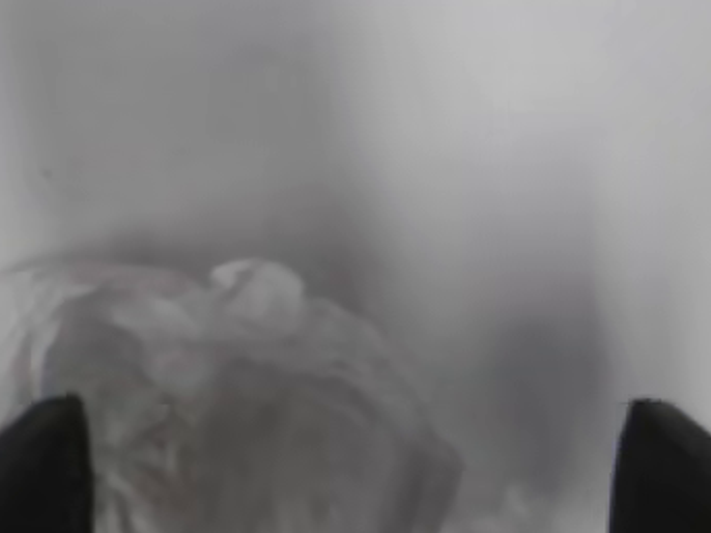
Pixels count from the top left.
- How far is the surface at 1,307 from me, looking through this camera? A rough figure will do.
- 139 millimetres
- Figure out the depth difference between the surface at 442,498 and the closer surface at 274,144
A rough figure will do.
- 23 millimetres
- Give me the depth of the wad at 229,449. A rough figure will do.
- 150 millimetres
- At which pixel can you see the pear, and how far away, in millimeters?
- Not in view
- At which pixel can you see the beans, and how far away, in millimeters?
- Not in frame
